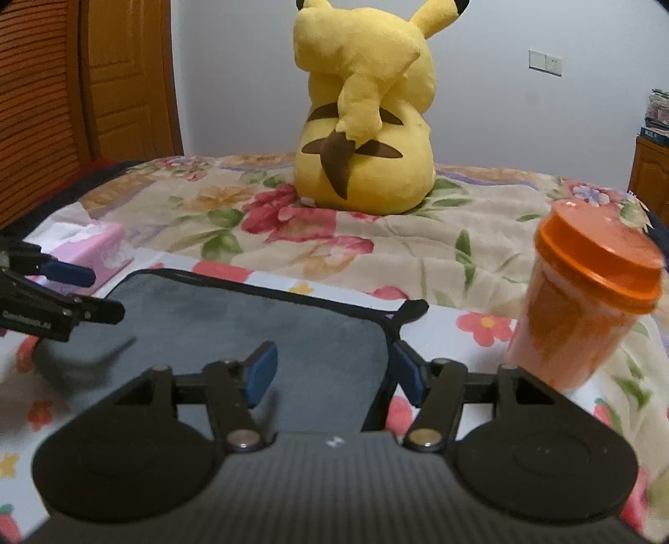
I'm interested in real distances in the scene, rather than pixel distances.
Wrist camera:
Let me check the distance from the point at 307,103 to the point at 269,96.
about 0.212 m
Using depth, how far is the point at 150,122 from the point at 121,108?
about 0.228 m
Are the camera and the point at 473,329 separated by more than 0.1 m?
yes
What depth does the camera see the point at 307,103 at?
about 1.355 m
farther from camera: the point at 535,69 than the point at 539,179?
yes
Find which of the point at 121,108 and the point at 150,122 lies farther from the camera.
the point at 150,122
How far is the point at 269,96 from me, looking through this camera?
about 1.376 m
